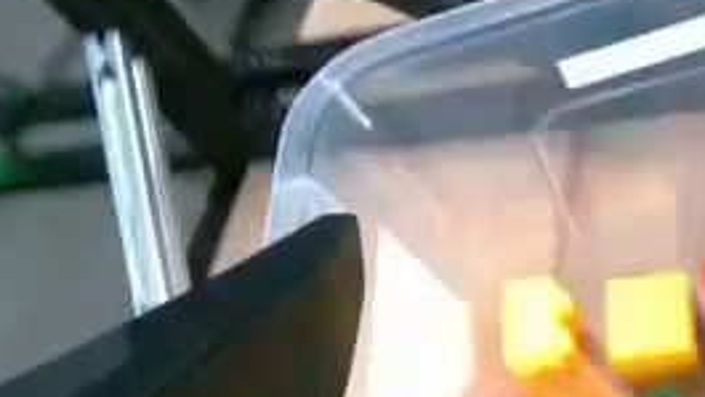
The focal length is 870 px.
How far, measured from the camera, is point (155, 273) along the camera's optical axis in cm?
45.1

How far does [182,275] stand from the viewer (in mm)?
458

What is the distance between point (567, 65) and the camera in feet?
0.87

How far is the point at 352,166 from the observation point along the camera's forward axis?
0.935 feet

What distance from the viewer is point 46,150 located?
586mm

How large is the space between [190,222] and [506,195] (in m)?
0.18

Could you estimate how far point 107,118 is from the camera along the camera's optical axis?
17.32 inches

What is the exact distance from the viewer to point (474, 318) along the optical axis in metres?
0.38

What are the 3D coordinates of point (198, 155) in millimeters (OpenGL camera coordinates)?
(-80, 25, -503)

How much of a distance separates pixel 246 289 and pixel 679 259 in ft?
0.95

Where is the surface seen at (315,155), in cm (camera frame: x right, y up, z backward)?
(-1.0, 1.3, -26.5)

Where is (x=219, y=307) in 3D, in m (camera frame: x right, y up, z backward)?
(-0.011, -0.010, -0.085)

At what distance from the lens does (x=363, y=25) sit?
19.80 inches

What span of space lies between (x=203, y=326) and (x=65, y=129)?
53.6cm

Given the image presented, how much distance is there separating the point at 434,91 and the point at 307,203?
0.06 metres

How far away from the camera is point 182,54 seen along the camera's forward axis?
44.2 centimetres
